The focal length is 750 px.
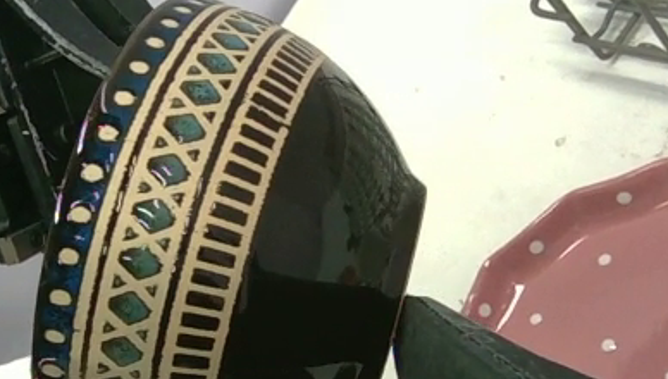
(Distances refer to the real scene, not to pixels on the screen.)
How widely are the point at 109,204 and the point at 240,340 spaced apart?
33 mm

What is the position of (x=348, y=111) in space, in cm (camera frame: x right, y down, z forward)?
(0.2, -1.5, 15.0)

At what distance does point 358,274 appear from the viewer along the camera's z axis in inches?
5.64

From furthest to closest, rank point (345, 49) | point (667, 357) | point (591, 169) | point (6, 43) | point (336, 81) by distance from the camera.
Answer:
1. point (345, 49)
2. point (591, 169)
3. point (667, 357)
4. point (6, 43)
5. point (336, 81)

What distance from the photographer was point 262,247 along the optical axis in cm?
12.8

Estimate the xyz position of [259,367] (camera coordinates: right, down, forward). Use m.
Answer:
(-0.014, 0.032, 0.133)

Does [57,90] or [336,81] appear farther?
[57,90]

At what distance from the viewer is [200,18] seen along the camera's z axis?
145mm

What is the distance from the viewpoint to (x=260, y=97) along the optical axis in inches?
5.31

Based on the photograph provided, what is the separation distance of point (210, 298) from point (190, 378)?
0.050ft

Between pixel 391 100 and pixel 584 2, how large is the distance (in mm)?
152

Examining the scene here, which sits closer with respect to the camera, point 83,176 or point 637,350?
point 83,176

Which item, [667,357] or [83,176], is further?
[667,357]

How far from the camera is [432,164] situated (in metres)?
0.559

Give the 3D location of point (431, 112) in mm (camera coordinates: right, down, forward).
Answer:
(69, -57, 585)

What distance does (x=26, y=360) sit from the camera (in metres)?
0.456

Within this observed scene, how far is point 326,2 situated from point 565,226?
1.357 ft

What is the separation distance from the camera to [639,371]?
1.162ft

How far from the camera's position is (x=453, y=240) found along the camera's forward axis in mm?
514

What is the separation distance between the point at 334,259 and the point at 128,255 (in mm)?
38

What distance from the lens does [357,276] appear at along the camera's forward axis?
0.469 ft

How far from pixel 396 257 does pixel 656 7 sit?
1.346ft

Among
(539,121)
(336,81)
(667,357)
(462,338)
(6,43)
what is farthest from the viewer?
(539,121)
